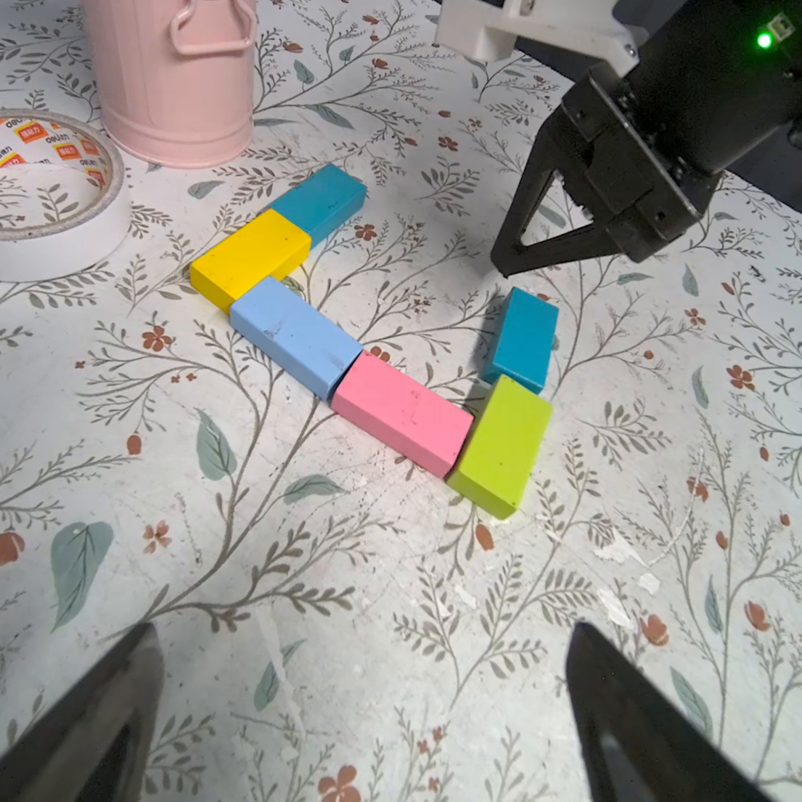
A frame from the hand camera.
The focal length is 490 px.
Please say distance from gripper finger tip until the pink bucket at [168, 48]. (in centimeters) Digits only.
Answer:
26.7
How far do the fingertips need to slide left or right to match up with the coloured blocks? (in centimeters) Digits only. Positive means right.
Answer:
1.8
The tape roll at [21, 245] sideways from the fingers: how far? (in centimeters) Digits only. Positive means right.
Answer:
-14.9
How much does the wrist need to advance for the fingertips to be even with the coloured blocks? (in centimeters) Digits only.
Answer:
12.6
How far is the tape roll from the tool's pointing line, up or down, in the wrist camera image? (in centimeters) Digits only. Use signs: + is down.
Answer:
-3.8
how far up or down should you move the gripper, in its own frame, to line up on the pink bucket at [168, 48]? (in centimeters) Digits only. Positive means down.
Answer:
-11.3
